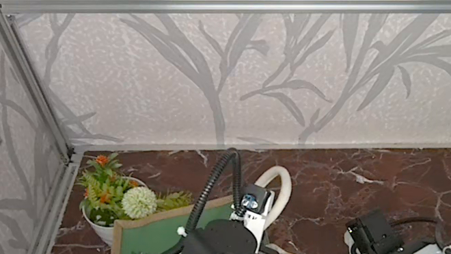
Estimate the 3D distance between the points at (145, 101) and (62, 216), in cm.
31.7
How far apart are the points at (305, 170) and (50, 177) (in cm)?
62.0
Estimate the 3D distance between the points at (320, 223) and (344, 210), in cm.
6.7
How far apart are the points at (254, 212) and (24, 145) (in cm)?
76.4
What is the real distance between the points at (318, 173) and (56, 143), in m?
0.64
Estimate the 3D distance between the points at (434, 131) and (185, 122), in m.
0.61
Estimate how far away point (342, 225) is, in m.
1.09
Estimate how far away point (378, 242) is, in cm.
78.6
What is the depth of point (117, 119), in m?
1.21
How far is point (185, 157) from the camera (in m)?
1.22
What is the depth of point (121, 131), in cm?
123.9
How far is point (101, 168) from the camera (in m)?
0.95
